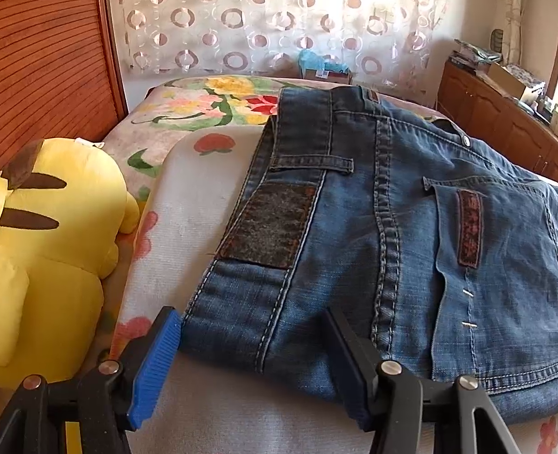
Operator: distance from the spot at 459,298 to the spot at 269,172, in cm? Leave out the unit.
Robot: 14.2
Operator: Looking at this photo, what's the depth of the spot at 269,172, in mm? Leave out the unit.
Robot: 190
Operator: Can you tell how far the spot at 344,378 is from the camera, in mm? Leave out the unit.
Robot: 81
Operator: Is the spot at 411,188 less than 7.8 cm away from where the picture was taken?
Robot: Nope.
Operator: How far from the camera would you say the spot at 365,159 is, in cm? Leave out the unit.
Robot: 18.1
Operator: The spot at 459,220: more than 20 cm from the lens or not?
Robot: Nope.
